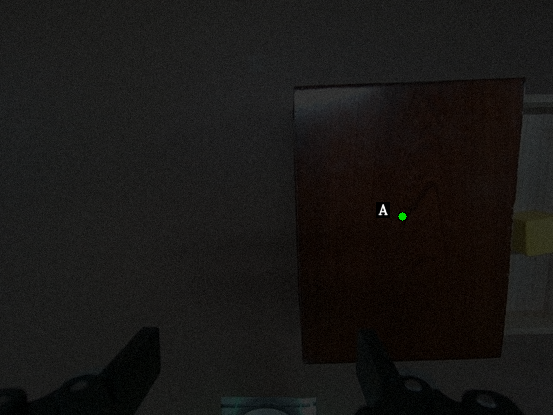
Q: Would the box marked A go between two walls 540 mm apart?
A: yes
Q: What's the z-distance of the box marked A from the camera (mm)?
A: 394
